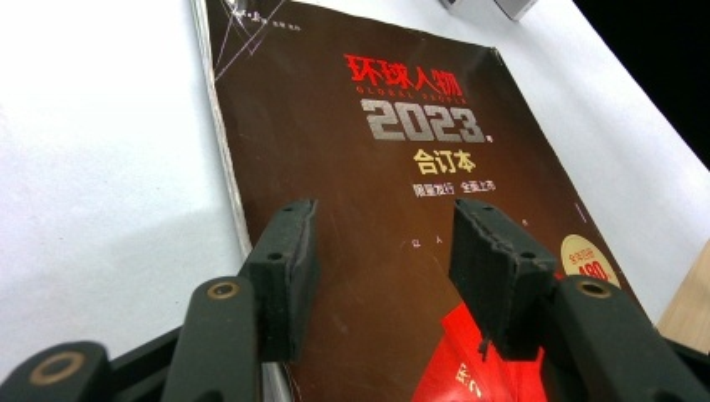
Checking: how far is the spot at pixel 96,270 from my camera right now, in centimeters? It's 9.7 centimeters away.
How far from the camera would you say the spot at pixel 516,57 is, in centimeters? 29.1 centimeters.
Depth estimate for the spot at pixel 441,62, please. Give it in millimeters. The spot at pixel 441,62 sits about 223 millimeters away.
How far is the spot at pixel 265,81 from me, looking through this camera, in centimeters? 14.7 centimeters.
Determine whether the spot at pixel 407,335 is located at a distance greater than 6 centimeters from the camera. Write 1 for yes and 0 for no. 1
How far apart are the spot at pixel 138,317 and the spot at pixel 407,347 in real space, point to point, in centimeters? Around 8.4 centimeters, point to point.
